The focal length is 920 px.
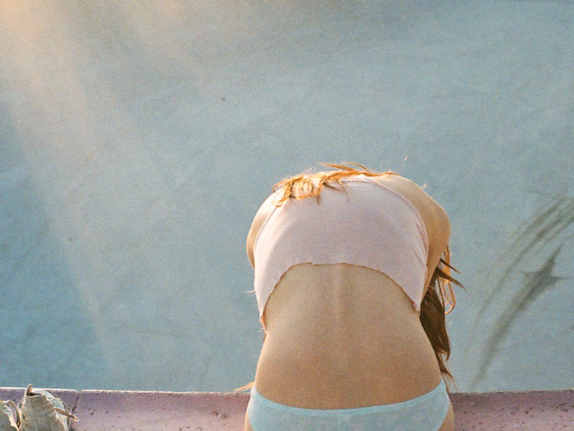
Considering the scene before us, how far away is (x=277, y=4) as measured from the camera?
10.6 metres

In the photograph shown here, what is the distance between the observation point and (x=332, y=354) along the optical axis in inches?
91.8

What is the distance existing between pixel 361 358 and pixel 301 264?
29 cm

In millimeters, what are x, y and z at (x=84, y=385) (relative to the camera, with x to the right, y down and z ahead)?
(-1090, 924, 5168)

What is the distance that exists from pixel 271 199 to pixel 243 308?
3.14m

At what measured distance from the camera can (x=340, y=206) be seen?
2427 millimetres

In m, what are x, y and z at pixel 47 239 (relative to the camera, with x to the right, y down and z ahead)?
(-1.56, 0.15, 6.25)

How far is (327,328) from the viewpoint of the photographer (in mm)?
2357

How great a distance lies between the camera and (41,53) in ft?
26.7

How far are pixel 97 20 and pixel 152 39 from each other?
1.85 feet

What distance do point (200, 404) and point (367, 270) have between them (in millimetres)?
990

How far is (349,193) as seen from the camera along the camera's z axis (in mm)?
2464

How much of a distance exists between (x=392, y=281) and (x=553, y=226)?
12.5 ft

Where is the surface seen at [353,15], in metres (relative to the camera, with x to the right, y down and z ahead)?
(0.79, -2.38, 10.92)

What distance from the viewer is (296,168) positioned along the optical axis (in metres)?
6.93

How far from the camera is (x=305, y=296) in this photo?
2397 millimetres

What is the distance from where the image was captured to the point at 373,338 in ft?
7.68

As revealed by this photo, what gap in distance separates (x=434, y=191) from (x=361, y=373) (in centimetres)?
439
